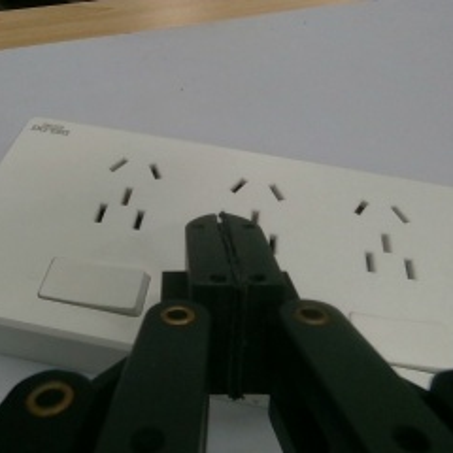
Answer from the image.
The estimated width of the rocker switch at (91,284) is 1.3 centimeters.
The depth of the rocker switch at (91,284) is 11.7 centimeters.
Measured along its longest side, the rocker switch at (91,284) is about 3.0 centimeters.
